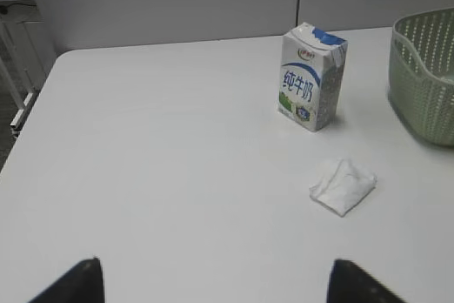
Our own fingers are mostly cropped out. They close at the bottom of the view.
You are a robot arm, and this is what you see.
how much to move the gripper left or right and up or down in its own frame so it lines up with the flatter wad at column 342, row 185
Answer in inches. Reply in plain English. The sideways and vertical offset from the gripper's axis to the flatter wad at column 342, row 185 is 5.2 inches right and 3.3 inches down.
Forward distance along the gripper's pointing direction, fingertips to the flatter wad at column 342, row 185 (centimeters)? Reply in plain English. Projected onto the approach axis, the distance from the fingertips to the flatter wad at column 342, row 185 comes to 29.9 centimeters.
